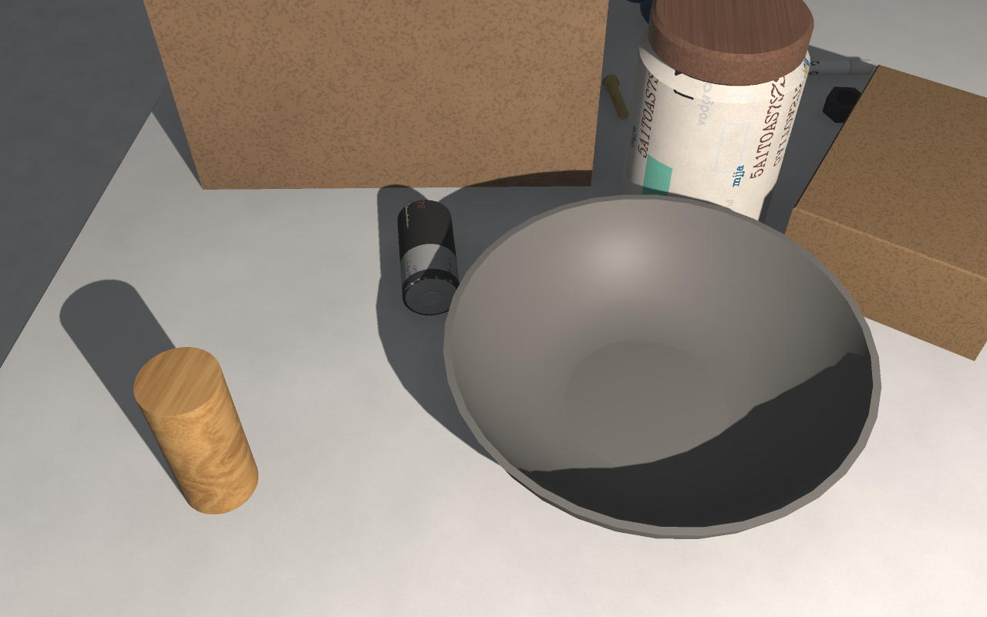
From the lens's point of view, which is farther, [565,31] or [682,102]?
[565,31]

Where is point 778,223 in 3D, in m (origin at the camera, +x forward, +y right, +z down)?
(0.470, 0.141, -0.042)

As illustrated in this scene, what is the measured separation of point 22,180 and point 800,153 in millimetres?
1756

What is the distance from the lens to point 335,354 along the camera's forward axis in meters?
0.417

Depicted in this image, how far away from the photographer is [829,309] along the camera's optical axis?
1.256ft

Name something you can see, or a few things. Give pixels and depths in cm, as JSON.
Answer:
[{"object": "nut", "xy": [840, 103], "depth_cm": 51.6}, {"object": "cylinder", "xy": [197, 429], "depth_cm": 32.4}]

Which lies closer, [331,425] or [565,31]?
[331,425]

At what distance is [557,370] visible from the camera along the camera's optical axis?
1.328ft

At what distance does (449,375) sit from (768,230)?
0.153m

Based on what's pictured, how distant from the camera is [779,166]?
433 millimetres

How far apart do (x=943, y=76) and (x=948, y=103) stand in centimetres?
10.7

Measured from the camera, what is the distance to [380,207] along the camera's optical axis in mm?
479

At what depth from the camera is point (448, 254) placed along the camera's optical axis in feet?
1.397

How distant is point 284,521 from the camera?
36.4cm

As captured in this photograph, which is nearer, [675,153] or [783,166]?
[675,153]

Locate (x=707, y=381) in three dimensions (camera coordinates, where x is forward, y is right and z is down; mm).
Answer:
(401, 91, 31)

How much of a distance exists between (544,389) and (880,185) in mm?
175

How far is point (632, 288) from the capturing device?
424 millimetres
